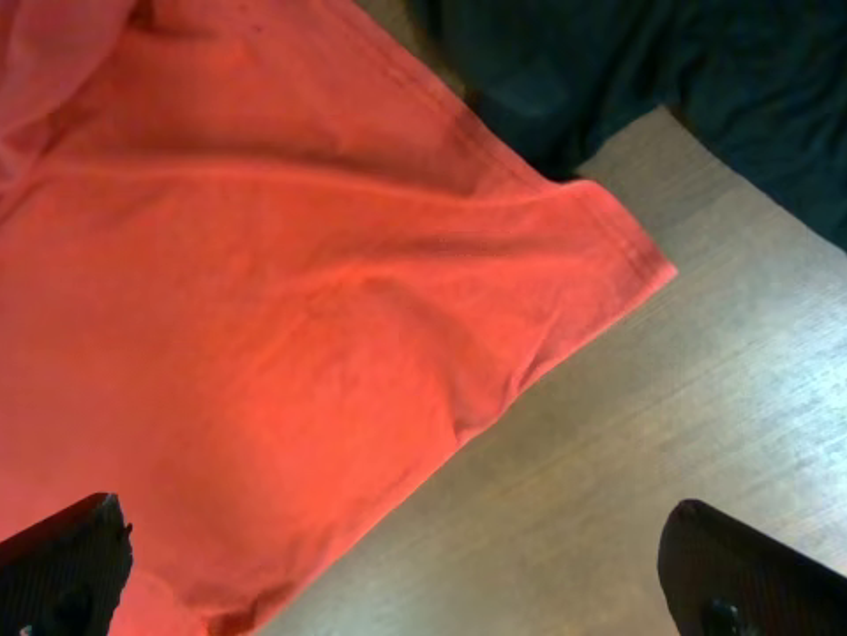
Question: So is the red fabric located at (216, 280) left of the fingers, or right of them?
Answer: left

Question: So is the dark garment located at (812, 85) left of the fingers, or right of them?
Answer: right

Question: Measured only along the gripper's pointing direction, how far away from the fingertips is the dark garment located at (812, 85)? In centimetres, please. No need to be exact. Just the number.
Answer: 22

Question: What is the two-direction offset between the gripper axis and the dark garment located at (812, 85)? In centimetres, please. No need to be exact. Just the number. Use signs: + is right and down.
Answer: [20, -6]

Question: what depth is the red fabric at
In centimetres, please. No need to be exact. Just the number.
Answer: 35

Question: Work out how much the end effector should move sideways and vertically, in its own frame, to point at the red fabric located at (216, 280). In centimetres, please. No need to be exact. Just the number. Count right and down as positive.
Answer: [-11, 5]

